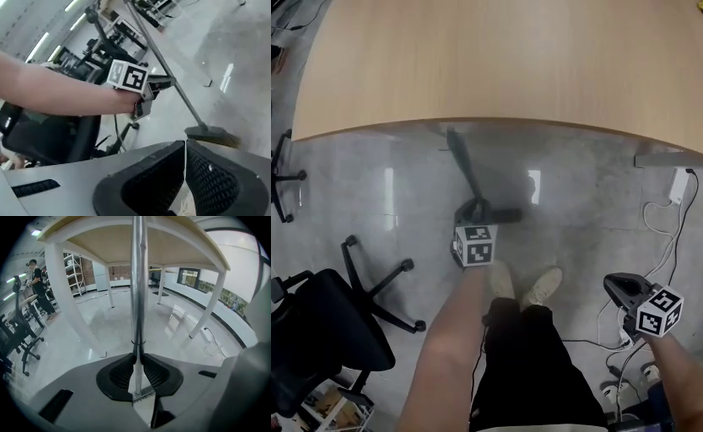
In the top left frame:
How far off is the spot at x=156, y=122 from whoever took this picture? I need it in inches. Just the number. 41.9
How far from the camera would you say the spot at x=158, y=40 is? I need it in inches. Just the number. 24.2
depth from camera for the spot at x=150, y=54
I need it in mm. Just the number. 1976
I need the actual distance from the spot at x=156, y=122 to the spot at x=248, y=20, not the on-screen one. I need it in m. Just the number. 1.015
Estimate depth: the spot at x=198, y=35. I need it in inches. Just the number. 44.3
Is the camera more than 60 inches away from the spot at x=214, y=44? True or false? False
